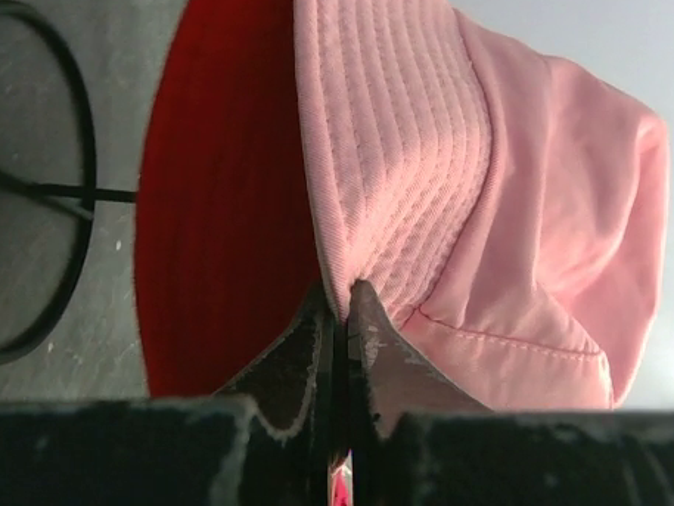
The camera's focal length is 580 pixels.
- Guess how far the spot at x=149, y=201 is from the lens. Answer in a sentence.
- It's 15.5 cm away.
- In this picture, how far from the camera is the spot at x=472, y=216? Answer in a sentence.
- The spot at x=472, y=216 sits about 22.0 cm away.
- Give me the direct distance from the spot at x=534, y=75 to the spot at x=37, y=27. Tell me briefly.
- Somewhere around 21.4 cm.
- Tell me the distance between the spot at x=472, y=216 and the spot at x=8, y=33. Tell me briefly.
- roughly 19.4 cm
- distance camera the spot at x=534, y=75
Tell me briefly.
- Looks like 24.2 cm.
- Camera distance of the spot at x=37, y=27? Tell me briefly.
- Roughly 23.9 cm.
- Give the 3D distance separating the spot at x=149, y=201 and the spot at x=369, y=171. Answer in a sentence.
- It's about 6.0 cm.
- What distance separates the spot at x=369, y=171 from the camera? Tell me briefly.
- Around 15.4 cm.
